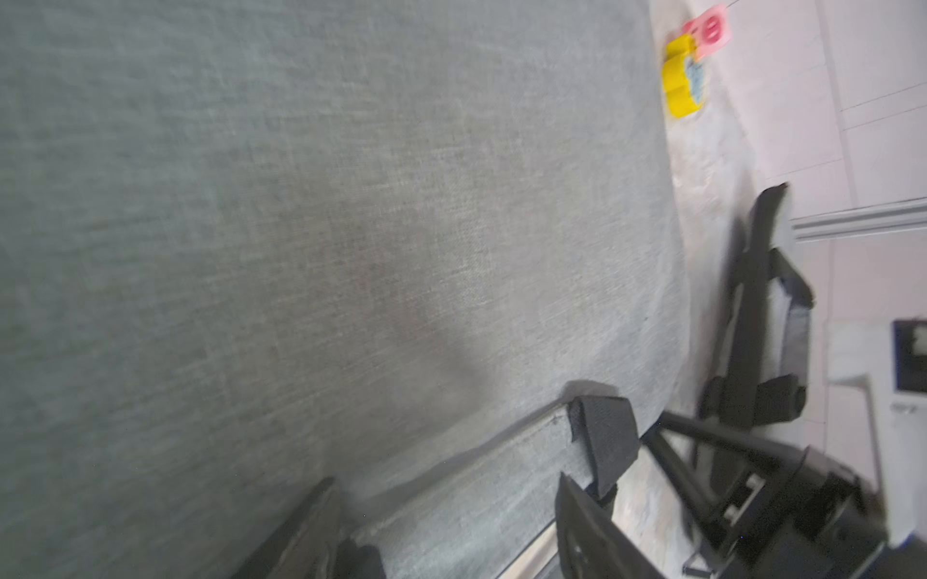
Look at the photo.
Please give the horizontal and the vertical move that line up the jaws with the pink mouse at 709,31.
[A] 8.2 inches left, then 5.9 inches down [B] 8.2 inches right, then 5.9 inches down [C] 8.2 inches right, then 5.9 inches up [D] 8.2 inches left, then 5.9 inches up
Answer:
C
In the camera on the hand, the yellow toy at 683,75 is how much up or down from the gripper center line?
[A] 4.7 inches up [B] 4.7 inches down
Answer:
A
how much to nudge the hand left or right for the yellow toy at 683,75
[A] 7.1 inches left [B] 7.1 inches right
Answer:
B
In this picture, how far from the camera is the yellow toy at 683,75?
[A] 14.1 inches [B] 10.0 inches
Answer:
B
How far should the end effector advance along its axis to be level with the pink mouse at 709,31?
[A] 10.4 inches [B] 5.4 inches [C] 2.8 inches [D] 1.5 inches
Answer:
A
